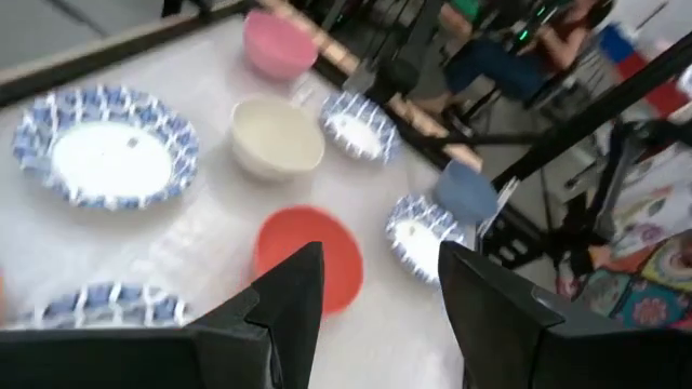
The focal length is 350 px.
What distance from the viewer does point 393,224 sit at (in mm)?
634

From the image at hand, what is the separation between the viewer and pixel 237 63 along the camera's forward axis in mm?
719

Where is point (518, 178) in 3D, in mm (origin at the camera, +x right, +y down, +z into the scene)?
(401, -44, 826)

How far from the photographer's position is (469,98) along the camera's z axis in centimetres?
316.7

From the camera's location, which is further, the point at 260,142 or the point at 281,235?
the point at 260,142

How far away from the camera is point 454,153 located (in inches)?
38.96

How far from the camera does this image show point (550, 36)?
103.30 inches

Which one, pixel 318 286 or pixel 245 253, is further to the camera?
pixel 245 253

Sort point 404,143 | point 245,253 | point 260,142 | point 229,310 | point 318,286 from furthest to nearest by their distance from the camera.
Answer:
1. point 404,143
2. point 260,142
3. point 245,253
4. point 318,286
5. point 229,310

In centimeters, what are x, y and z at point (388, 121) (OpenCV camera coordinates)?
(9.5, -18.3, 84.3)

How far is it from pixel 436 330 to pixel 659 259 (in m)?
2.927

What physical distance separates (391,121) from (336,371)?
2.071 ft

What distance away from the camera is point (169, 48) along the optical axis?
63.5 cm

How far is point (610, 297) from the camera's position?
274.2 centimetres

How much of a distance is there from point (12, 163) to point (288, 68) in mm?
461

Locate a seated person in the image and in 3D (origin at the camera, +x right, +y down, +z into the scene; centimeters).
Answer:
[519, 49], at (126.6, -110.4, 258.4)

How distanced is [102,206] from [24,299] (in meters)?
0.110

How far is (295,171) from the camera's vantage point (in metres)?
0.541
